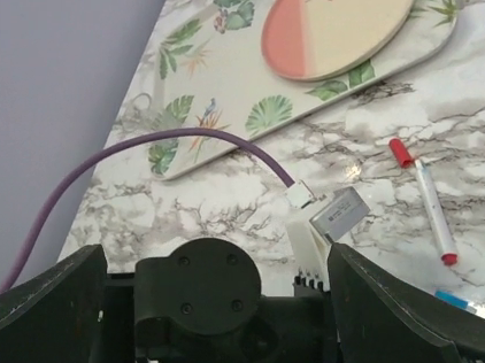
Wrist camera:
Query: In an image editor, if I drag the red cap at (398, 148) horizontally until it overlaps the gripper, which direction, right or left, do I drag?
Result: left
Query: If the gripper is at the image centre, which way, right or left, must it move in the image to get away from the red cap at (398, 148)?
Result: left
